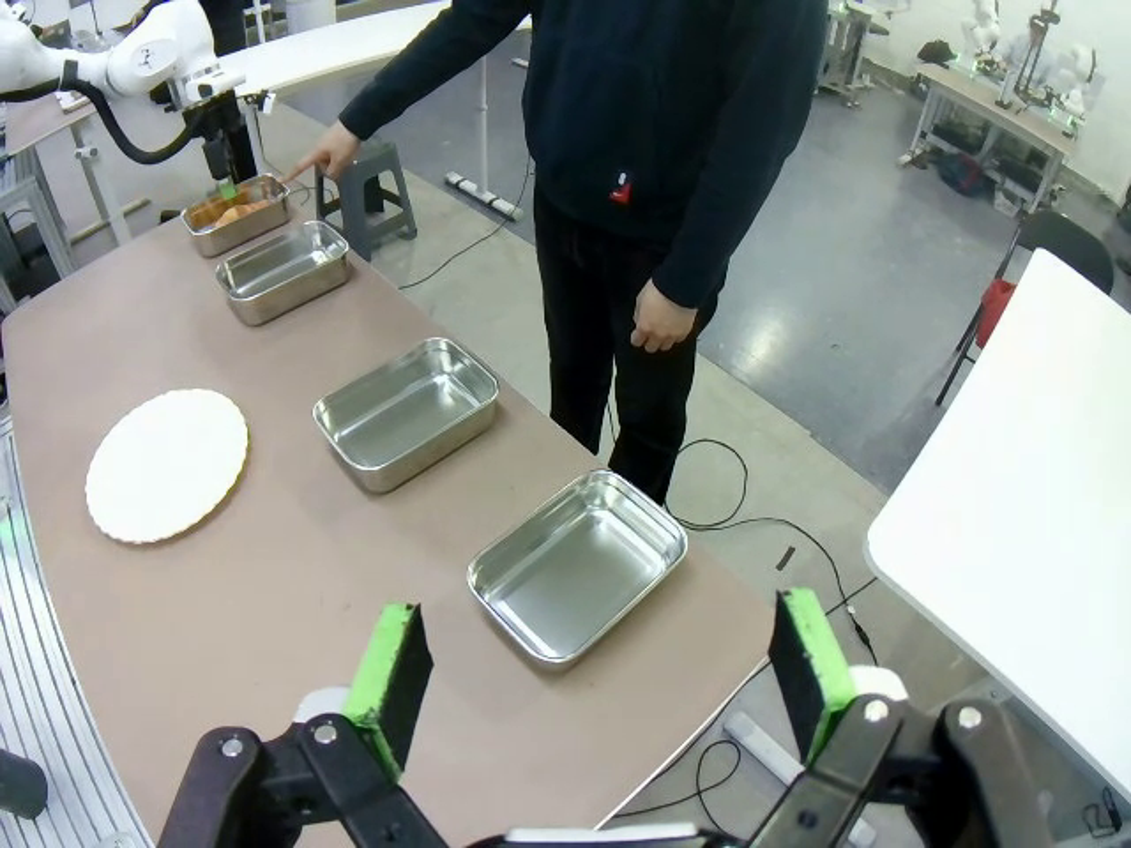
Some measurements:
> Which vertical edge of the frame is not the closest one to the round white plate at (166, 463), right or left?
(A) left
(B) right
B
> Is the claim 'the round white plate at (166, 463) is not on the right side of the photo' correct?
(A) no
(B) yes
B
